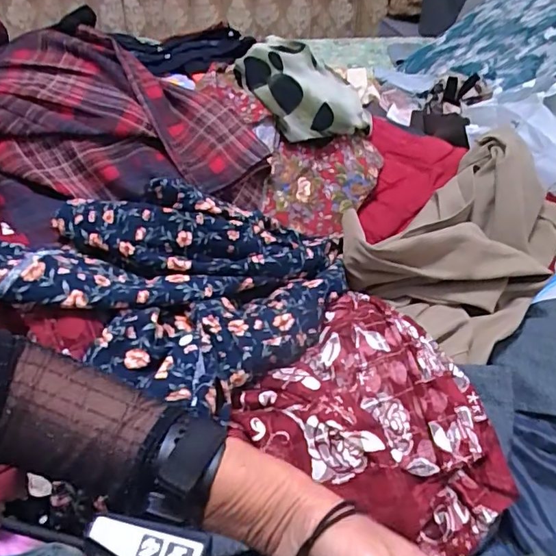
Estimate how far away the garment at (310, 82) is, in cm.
74.4
